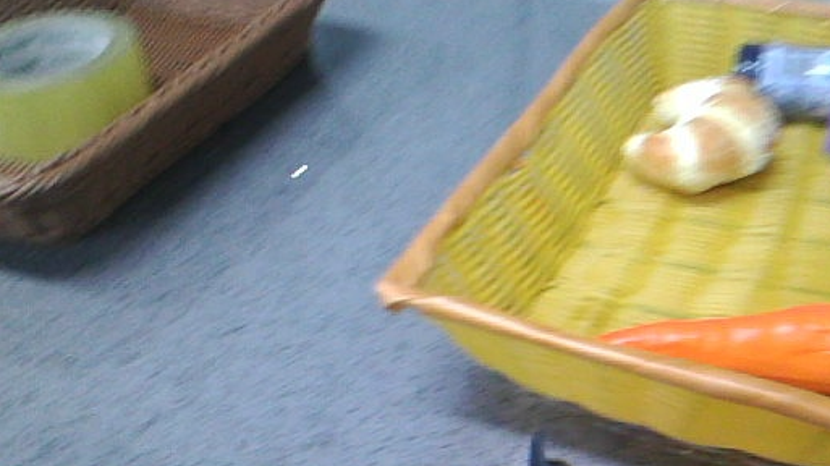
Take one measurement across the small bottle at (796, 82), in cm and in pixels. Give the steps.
Physical size ~ 4.6 cm
Edge pixels: (795, 118), (799, 45)
Apparent size = sqrt((799 - 795)**2 + (118 - 45)**2) = 73 px
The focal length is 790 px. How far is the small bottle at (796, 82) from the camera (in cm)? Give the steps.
Depth = focal length * physical size / apparent size = 790 * 4.6 / 73 = 49.8 cm
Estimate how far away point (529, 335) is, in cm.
29.8
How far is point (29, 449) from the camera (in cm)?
36.0
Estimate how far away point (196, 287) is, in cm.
44.2
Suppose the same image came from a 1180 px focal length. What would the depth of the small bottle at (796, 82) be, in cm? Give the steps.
Depth = focal length * physical size / apparent size = 1180 * 4.6 / 73 = 74.4 cm
